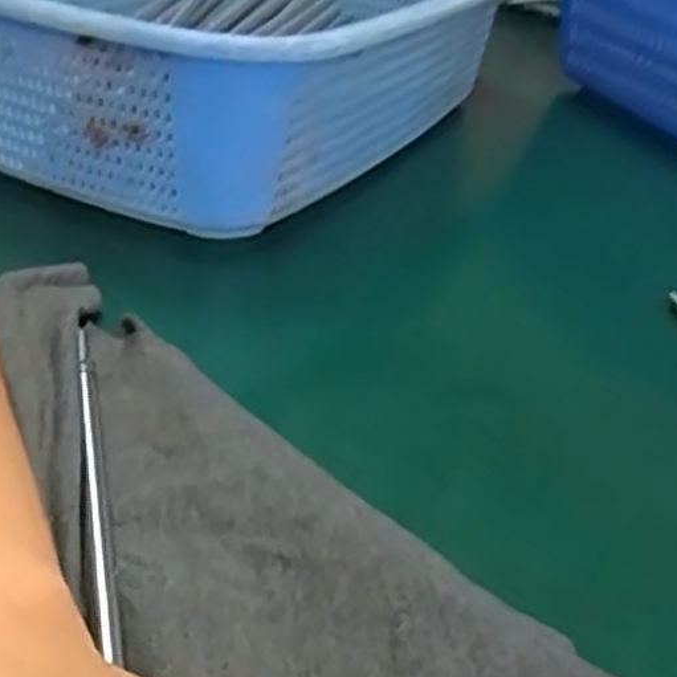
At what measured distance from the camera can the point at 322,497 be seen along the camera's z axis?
0.248m

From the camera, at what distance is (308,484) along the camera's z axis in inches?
9.97

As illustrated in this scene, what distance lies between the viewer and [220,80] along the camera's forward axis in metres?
0.337

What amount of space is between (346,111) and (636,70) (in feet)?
0.839

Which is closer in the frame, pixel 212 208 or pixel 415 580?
pixel 415 580

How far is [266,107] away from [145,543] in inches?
7.02

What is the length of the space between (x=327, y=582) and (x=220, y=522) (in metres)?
0.037

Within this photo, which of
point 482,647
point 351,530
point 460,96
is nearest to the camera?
point 482,647

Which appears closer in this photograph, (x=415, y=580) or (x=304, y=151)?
(x=415, y=580)

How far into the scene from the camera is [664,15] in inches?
20.67

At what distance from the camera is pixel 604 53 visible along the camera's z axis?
1.957ft

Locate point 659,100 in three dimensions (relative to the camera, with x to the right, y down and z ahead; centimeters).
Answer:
(19.2, -14.3, 58.0)

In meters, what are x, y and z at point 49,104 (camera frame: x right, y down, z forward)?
(-0.113, -0.092, 0.371)

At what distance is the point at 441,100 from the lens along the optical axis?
50.4 centimetres

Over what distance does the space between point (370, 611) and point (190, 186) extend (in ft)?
0.685

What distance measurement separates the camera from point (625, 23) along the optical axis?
1.833 feet

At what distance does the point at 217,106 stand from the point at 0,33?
91 millimetres

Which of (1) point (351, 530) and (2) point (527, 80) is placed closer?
(1) point (351, 530)

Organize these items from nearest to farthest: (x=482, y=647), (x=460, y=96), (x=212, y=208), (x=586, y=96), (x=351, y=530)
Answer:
1. (x=482, y=647)
2. (x=351, y=530)
3. (x=212, y=208)
4. (x=460, y=96)
5. (x=586, y=96)

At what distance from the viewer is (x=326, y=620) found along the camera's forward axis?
21.9cm

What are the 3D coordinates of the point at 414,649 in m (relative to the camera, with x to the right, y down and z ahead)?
(0.016, 0.068, 0.210)

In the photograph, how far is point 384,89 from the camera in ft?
1.408

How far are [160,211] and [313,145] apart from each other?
0.227 feet
